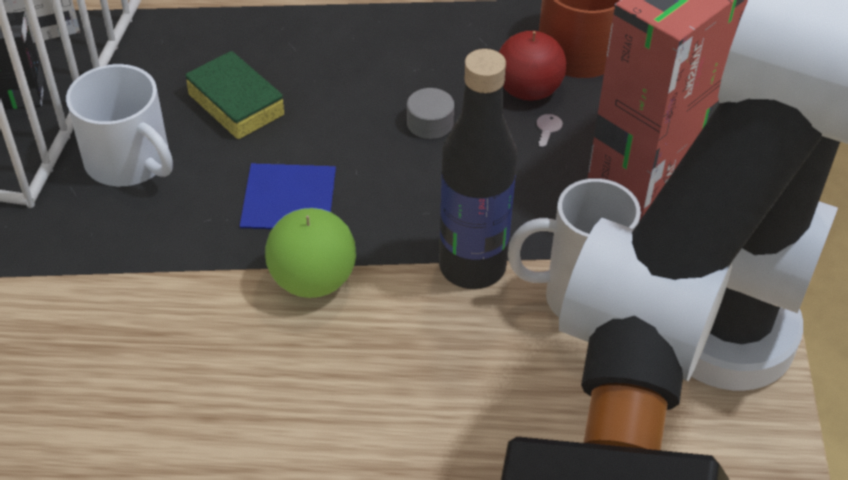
I'm trying to tell which is farther from the camera, the bottle located at <478, 180> or the sponge located at <235, 94>.
the sponge

I'm trying to tell which is farther from the camera, the point at <683, 179> or the point at <762, 468>.
the point at <762, 468>

I'm trying to tell which is farther from the camera, the box located at <659, 88> or the point at <308, 127>.
the point at <308, 127>

I'm trying to tell which is farther from the camera, the point at <701, 89> or the point at <366, 53>.
the point at <366, 53>

how far apart the point at <762, 468> and the box located at <659, 88>
I need it in centimetres.
31.0 centimetres

